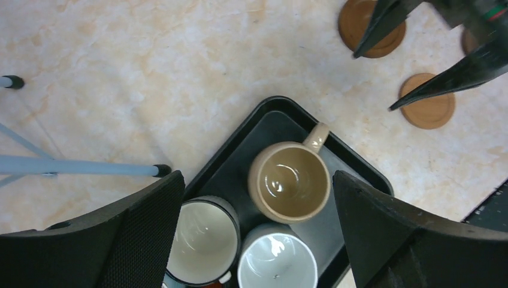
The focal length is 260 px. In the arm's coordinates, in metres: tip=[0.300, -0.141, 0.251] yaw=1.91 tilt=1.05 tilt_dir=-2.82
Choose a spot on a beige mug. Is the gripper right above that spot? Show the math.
Beige mug: at (289, 182)
Going straight down, the gripper lands at: (254, 184)
Offset right in the image ≈ 0.046 m
Offset up in the image ≈ 0.005 m
Image right, in the arm's axes = (cos(yaw), sin(yaw)) = (cos(1.91), sin(1.91)) = (-0.333, 0.943)
Image up, in the arm's axes = (-sin(yaw), cos(yaw)) = (-0.943, -0.333)
Move = offset right * image right + offset up * image up = 0.046 * (-0.333, 0.943) + 0.005 * (-0.943, -0.333) = (-0.020, 0.042) m
New position = tip + move = (0.300, -0.141) + (-0.020, 0.042) = (0.280, -0.099) m
Length of the move = sqrt((-0.020)^2 + 0.042^2) = 0.047 m
Lined up (within 0.02 m)? 0.047 >= 0.02, so no
